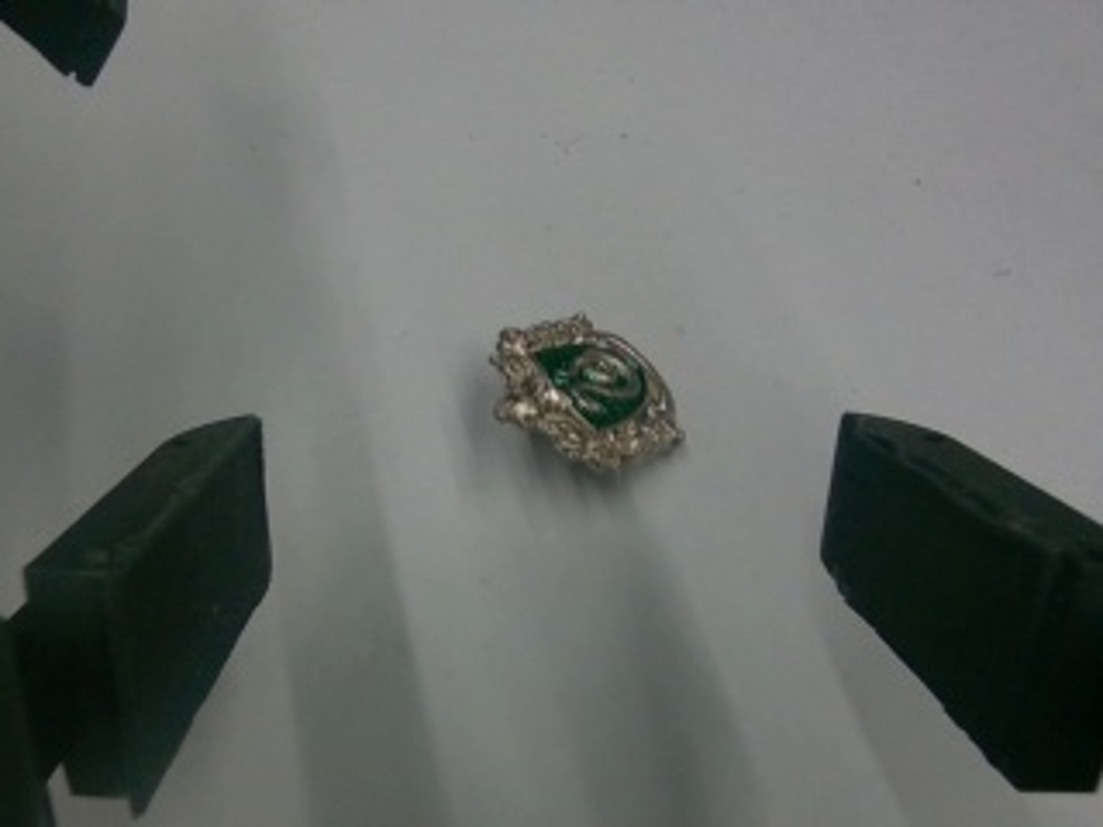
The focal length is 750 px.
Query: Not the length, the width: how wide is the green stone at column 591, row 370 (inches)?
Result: 0.7
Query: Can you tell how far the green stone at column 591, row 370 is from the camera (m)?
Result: 0.133
